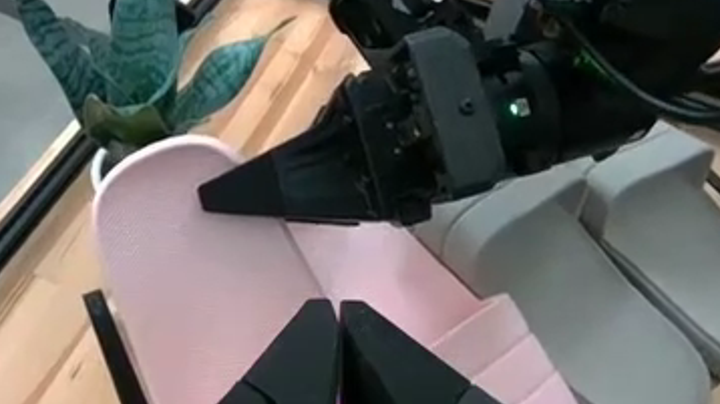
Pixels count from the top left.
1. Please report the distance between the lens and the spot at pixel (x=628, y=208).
40.6 centimeters, roughly.
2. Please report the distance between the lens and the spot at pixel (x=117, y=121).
40.5 centimeters, roughly.
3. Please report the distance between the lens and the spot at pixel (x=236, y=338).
29.0 centimeters, roughly.
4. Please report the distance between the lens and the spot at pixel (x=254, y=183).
28.2 centimeters, roughly.
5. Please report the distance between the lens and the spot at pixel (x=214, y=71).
46.9 centimeters, roughly.
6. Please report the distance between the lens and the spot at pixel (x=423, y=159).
27.1 centimeters, roughly.
